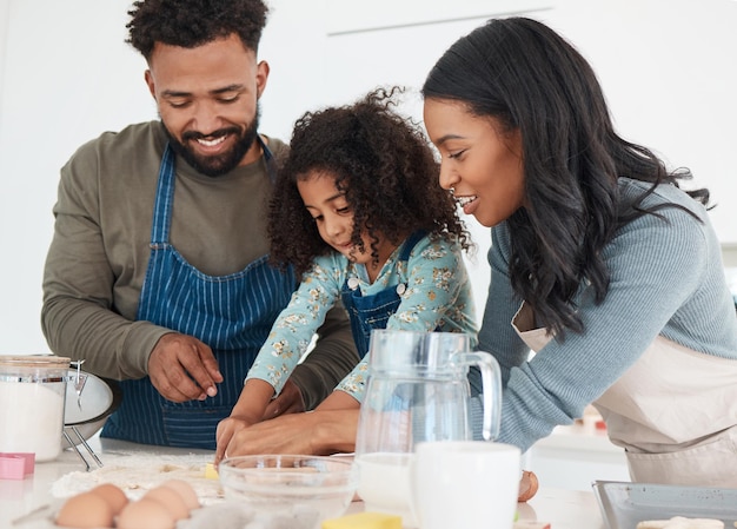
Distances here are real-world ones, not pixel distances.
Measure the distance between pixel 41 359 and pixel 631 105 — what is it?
189cm

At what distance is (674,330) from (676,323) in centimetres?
1

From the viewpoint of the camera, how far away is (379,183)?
1.45 metres

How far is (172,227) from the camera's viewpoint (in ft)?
5.54

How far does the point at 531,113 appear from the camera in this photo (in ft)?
3.46

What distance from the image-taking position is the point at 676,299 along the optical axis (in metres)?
0.97

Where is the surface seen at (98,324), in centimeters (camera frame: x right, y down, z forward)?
(-49, 11, 154)

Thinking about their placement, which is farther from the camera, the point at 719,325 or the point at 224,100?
the point at 224,100

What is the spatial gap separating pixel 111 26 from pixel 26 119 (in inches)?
19.6

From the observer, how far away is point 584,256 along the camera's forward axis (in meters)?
1.02

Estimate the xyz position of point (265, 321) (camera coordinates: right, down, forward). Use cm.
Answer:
(-21, 11, 169)

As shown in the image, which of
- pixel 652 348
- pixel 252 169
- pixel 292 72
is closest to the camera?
pixel 652 348

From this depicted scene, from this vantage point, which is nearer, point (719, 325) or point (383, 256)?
point (719, 325)

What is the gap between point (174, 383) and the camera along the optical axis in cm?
140

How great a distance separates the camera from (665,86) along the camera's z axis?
2.44 meters

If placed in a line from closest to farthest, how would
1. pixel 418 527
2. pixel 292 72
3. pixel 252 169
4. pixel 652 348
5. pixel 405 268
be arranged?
1. pixel 418 527
2. pixel 652 348
3. pixel 405 268
4. pixel 252 169
5. pixel 292 72

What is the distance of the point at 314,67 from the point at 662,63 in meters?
1.14

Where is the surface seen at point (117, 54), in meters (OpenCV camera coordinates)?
(-0.95, -0.79, 3.21)

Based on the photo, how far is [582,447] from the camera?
2.59m

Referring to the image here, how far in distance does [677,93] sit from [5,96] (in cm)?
250

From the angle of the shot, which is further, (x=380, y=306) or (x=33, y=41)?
(x=33, y=41)

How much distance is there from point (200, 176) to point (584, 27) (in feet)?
4.44

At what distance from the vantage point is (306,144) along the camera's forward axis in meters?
1.51
